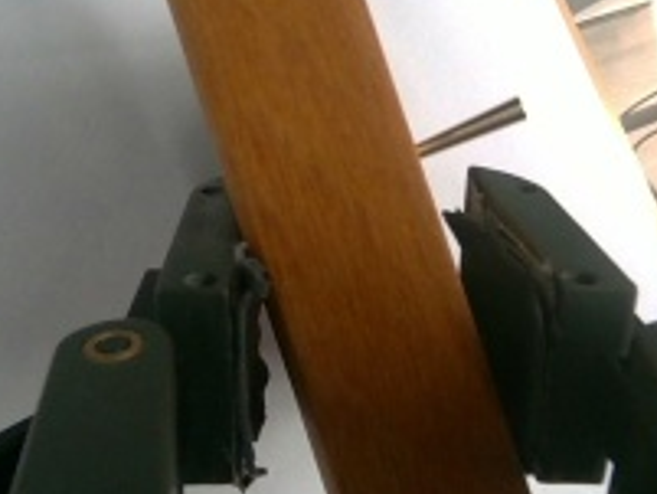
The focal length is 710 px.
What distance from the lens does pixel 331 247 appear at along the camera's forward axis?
0.084 metres

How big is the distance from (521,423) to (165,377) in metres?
0.042

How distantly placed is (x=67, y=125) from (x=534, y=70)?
0.255 meters

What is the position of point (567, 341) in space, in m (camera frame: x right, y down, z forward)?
(0.025, 0.010, 0.078)

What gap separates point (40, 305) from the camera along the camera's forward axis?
0.171m

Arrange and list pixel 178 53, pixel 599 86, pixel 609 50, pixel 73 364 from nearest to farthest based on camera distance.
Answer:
pixel 73 364 < pixel 178 53 < pixel 599 86 < pixel 609 50

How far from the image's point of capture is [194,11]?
8.5 cm

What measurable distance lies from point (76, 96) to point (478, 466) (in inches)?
5.99

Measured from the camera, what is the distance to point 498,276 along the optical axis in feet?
0.292

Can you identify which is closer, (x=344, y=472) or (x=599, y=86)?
(x=344, y=472)

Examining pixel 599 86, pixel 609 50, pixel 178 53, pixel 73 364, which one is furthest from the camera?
pixel 609 50

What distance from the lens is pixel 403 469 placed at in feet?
0.272

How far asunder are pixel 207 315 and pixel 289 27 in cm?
3.6

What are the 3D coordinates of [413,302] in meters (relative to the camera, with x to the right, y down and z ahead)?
(0.010, 0.006, 0.084)

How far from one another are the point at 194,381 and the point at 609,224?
1.099 feet

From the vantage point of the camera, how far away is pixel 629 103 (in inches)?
80.34

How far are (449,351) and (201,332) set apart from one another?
0.029 metres

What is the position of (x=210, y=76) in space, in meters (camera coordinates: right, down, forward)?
(-0.014, -0.021, 0.085)

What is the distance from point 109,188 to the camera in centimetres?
19.0

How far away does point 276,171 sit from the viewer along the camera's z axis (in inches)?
3.31

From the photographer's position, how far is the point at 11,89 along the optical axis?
178 mm

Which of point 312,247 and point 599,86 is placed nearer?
point 312,247
